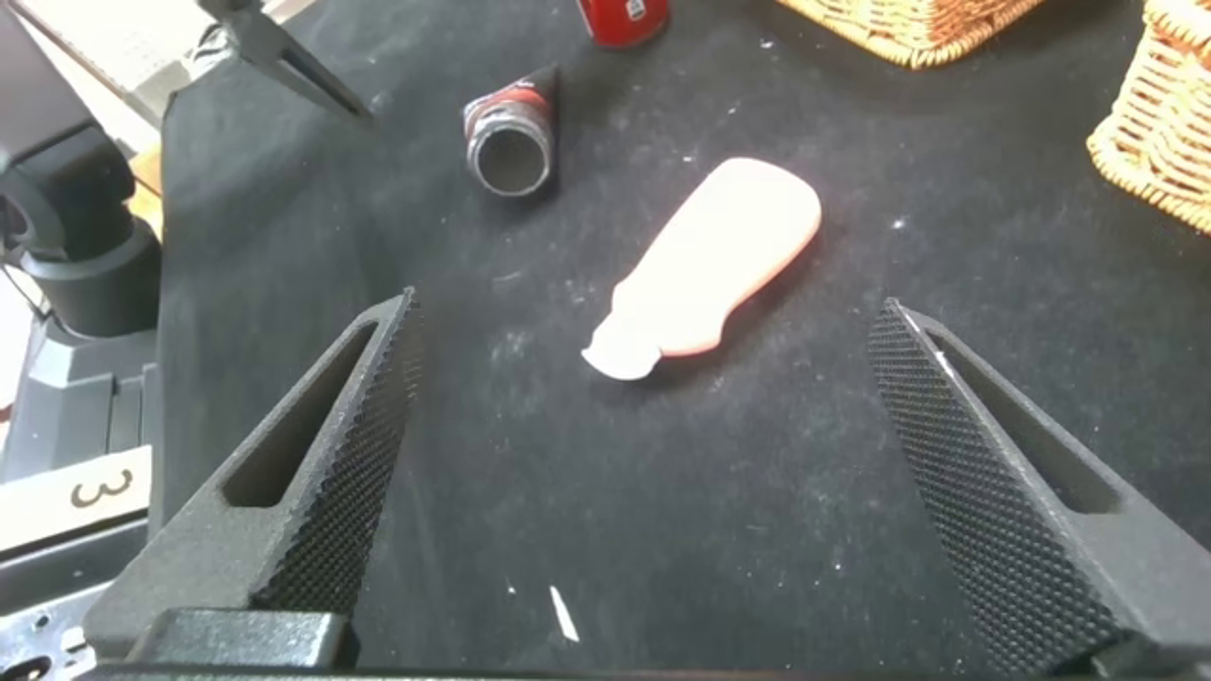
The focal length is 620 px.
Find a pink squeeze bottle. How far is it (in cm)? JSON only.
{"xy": [742, 227], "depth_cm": 26.4}
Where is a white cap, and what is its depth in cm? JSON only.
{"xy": [619, 352], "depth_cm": 25.8}
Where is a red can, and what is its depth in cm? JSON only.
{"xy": [612, 31], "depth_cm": 39.7}
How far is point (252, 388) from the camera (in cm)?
36.0
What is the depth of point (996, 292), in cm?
23.4
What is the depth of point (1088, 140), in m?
0.252
